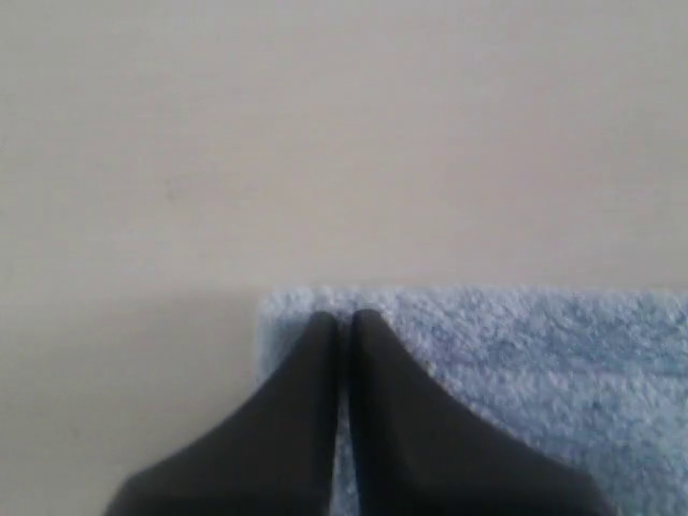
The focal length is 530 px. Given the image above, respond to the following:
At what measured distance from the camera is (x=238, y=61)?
160mm

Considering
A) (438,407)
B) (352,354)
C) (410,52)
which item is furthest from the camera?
(410,52)

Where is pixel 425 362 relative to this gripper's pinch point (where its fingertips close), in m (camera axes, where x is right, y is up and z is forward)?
(0.019, 0.000, 0.010)

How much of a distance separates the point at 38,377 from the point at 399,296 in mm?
96

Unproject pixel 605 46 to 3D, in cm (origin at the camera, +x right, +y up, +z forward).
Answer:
(7.6, 5.4, 15.3)

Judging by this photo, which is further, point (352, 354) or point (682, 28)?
point (682, 28)

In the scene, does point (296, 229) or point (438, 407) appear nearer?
point (438, 407)

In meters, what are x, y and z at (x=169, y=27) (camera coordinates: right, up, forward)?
(-0.054, 0.064, 0.166)

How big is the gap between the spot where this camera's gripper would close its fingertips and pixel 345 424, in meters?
0.01

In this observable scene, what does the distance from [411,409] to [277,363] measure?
64 millimetres

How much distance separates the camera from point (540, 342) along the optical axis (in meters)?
0.13

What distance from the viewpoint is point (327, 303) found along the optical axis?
0.14 meters

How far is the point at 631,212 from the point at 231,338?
10.9cm

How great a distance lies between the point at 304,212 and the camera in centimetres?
14.5

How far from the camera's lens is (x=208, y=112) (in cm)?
15.6

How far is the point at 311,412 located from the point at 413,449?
0.02m

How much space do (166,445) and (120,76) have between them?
107 mm

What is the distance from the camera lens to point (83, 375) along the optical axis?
0.14 meters

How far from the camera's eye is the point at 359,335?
0.10 metres

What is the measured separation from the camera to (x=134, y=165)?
0.15 m

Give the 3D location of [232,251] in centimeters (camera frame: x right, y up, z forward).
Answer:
(-3.0, -0.5, 14.4)

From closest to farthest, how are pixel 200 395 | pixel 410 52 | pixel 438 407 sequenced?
1. pixel 438 407
2. pixel 200 395
3. pixel 410 52

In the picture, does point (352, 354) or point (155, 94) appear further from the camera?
point (155, 94)

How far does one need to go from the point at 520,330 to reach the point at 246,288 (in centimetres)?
7.0

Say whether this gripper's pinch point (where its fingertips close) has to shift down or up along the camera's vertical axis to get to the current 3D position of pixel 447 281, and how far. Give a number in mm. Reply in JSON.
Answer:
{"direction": "up", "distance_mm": 20}

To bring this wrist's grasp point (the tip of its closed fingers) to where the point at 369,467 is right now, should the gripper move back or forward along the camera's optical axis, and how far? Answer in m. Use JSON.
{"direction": "back", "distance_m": 0.039}

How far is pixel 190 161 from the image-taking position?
5.99 inches
